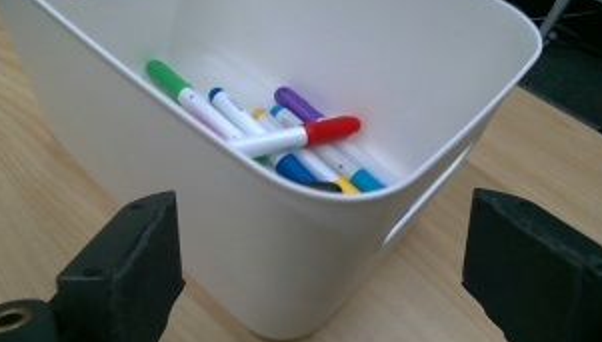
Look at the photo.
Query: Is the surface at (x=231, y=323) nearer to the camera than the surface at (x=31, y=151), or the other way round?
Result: surface at (x=231, y=323)
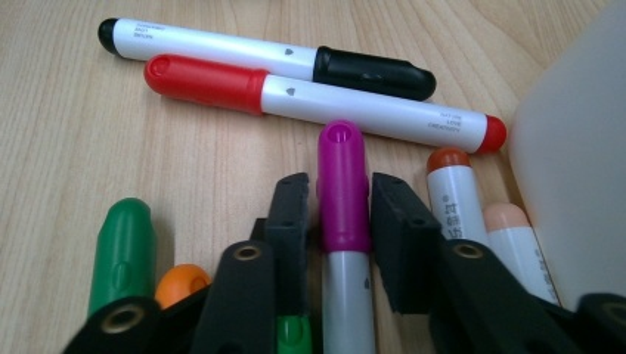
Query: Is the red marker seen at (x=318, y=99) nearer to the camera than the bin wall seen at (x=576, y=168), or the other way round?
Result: bin wall
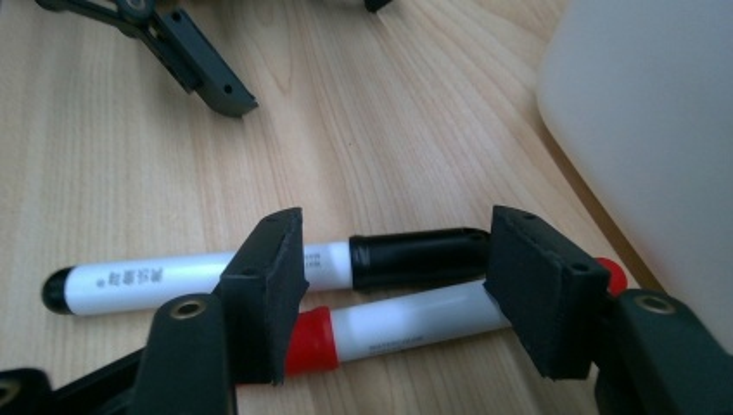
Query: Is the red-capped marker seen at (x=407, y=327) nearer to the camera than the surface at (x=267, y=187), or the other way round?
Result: red-capped marker seen at (x=407, y=327)
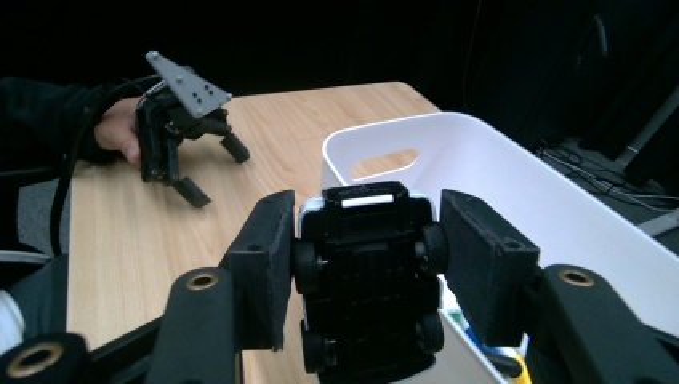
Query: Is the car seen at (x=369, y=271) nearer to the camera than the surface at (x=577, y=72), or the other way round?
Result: car seen at (x=369, y=271)
